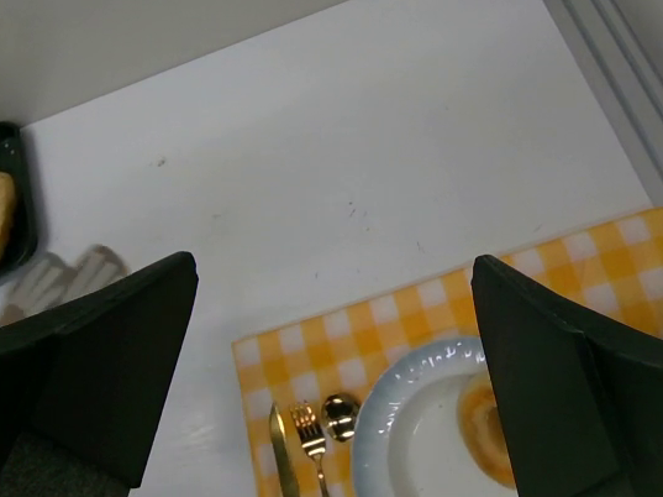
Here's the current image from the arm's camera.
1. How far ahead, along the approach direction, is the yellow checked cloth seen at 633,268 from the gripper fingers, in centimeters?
16.0 cm
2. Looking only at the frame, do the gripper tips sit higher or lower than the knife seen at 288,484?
higher
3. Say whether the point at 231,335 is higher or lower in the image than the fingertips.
lower
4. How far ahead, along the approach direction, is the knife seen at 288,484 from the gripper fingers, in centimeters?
1.0 cm
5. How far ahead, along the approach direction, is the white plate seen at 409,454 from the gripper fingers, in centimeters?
2.7 cm
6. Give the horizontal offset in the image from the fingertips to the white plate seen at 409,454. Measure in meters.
right by 0.059 m
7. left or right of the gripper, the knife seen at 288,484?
left
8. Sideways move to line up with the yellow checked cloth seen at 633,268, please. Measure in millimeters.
right by 267 mm
